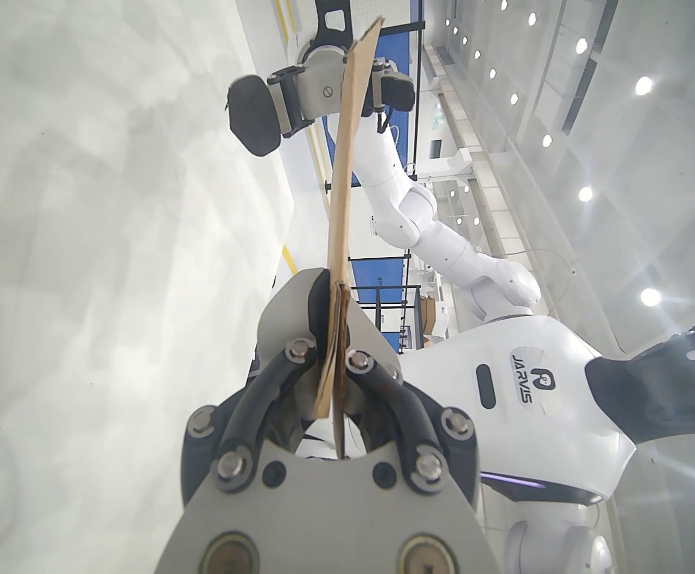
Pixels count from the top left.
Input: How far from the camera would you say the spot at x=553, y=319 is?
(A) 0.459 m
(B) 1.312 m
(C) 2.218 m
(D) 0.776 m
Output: (A)
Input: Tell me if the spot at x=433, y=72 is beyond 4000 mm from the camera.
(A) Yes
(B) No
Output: (A)
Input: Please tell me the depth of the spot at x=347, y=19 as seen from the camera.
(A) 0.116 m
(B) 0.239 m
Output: (B)
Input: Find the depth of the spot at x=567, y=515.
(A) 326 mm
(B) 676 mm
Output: (A)
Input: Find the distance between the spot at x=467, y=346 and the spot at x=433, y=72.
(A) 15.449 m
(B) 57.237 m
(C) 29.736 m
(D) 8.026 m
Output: (D)
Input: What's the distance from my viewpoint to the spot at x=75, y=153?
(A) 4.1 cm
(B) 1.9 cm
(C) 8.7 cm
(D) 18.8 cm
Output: (D)
